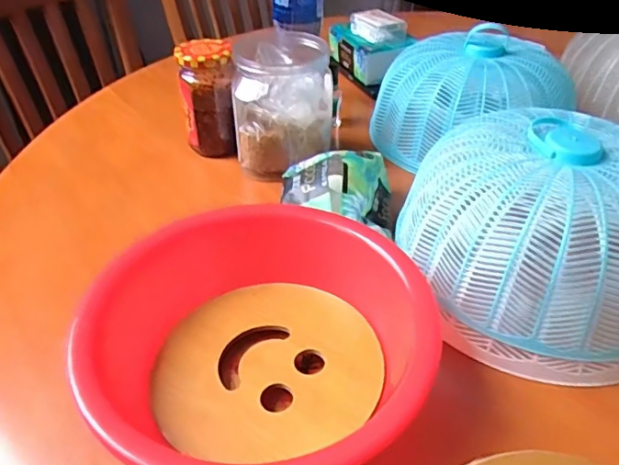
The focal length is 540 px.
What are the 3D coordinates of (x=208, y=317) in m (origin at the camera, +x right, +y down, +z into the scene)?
(-0.079, 0.067, 0.423)

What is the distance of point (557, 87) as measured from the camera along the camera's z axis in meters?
0.588

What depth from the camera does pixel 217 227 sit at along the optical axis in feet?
1.407

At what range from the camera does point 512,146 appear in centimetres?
43.1

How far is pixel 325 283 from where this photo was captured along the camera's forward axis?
46.7 cm

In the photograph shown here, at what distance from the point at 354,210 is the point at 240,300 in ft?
0.406

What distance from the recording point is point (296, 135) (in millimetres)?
576

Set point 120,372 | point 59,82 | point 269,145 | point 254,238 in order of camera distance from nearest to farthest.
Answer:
1. point 120,372
2. point 254,238
3. point 269,145
4. point 59,82

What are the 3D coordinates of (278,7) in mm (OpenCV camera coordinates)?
(-38, -276, 660)

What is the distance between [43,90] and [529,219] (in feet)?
3.107

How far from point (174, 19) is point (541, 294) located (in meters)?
1.059

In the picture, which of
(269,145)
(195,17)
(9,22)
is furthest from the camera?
(195,17)

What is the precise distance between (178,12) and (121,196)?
74.4 centimetres

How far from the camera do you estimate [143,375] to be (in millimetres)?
376

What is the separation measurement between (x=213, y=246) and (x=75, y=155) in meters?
0.305

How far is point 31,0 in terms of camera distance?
951mm

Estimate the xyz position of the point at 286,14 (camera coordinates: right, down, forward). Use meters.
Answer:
(-0.028, -0.269, 0.663)

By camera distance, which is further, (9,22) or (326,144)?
(9,22)

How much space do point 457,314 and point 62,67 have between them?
0.928 meters

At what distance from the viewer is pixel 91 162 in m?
0.627

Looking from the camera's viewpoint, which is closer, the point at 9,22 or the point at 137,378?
the point at 137,378

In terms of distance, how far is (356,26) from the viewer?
823mm

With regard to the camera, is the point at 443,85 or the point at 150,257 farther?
the point at 443,85
